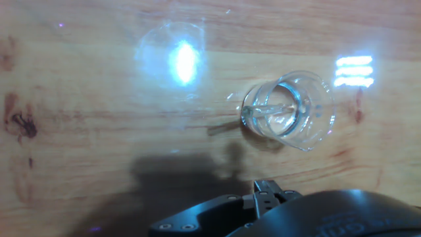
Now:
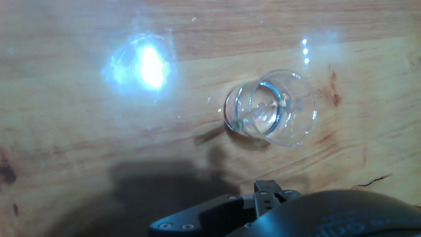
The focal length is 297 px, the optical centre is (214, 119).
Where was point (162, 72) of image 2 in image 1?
[190, 59]
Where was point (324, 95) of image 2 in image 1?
[347, 109]
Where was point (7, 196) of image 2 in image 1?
[25, 149]
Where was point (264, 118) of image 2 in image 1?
[280, 120]
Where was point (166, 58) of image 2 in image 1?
[195, 45]
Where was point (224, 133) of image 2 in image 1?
[238, 128]
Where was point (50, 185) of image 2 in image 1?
[66, 146]
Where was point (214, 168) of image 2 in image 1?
[221, 162]
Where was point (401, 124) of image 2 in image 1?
out of view
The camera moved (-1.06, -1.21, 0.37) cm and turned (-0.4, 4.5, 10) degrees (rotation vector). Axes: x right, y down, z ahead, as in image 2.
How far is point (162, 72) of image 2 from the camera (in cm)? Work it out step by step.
Same point in image 1: (190, 59)
Lens distortion: small
Without the rotation = (190, 59) rotated by (0.4, -4.5, -10) degrees = (156, 63)
Parallax in y = 63 - 72 = -9 px, too small to triangulate
Depth ≈ 38.3 cm
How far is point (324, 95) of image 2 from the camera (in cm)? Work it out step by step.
Same point in image 1: (347, 109)
Lens distortion: small
Without the rotation = (347, 109) rotated by (0.4, -4.5, -10) degrees = (316, 87)
Parallax in x = 316 - 324 = -8 px, too small to triangulate
Depth ≈ 44.5 cm
